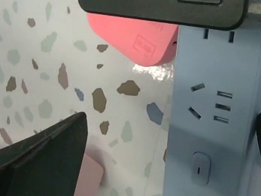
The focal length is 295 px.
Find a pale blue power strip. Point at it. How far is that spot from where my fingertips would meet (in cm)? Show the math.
Where the fingertips would meet: pixel (170, 120), depth ≈ 14.9 cm
Pale blue power strip: pixel (216, 125), depth ≈ 13.8 cm
Forward = object depth − fingertip depth = 13.8 − 14.9 = -1.1 cm
Right of the fingertips ≈ 2.2 cm
Down from the fingertips ≈ 0.1 cm
Straight-line distance = √(forward² + right² + down²) = √((-1.1)² + 2.2² + 0.1²) = 2.5 cm
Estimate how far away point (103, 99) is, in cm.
21.8
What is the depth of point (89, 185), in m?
0.212
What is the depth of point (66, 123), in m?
0.127
